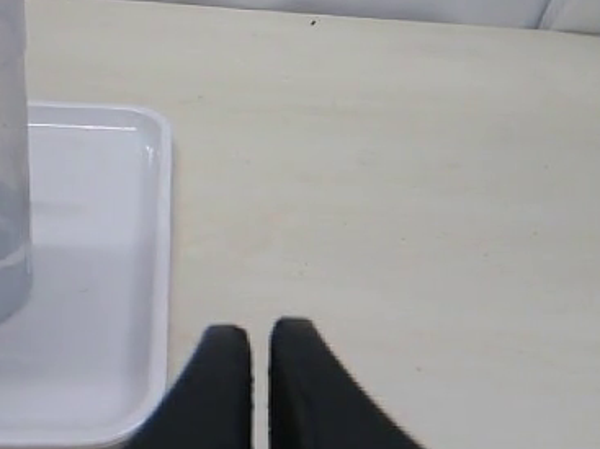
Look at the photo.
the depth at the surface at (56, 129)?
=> about 50.5 centimetres
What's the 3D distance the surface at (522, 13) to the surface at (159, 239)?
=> about 45.0 centimetres
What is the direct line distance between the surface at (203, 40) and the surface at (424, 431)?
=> about 40.0 centimetres
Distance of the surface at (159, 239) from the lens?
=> about 41.9 centimetres
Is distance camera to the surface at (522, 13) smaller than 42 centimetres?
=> nope
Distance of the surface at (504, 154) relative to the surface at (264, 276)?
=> about 22.1 centimetres
